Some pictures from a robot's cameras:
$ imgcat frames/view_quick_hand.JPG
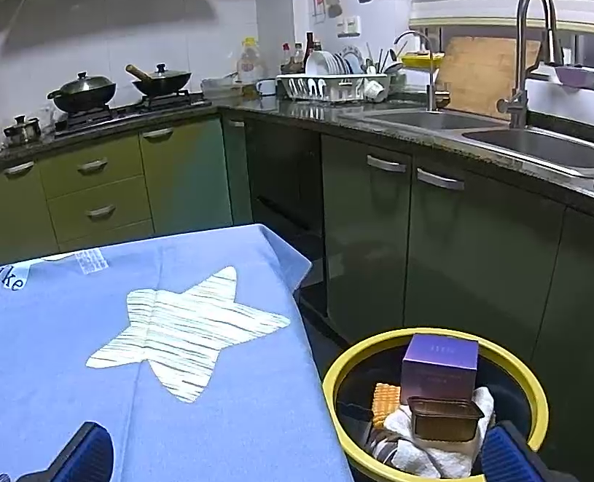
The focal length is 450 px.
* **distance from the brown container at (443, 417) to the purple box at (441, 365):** 6.6 centimeters
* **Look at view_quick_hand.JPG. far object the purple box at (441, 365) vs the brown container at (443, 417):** the purple box
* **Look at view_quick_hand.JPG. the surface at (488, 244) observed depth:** 83.6 centimeters
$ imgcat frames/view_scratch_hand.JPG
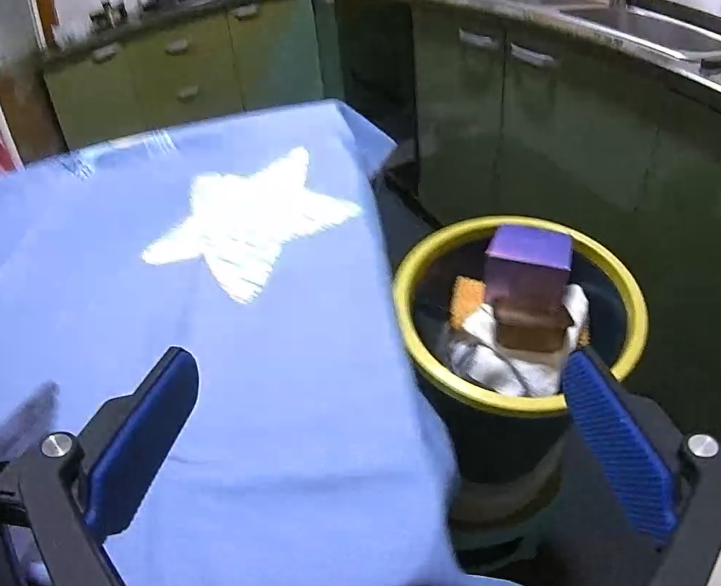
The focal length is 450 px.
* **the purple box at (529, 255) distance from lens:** 38.4 centimeters
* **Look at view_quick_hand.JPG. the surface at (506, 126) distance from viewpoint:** 117.2 centimeters
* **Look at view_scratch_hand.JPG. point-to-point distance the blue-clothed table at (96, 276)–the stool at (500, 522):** 57.7 centimeters
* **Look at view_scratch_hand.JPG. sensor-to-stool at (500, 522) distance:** 53.6 centimeters
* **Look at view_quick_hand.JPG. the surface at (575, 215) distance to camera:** 64.0 centimeters
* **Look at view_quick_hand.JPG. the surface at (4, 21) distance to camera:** 176.7 centimeters
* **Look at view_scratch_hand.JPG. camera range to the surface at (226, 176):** 48.6 centimeters
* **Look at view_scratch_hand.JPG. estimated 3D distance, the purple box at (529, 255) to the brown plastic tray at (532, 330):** 7.8 centimeters
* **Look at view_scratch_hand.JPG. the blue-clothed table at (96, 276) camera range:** 38.1 centimeters
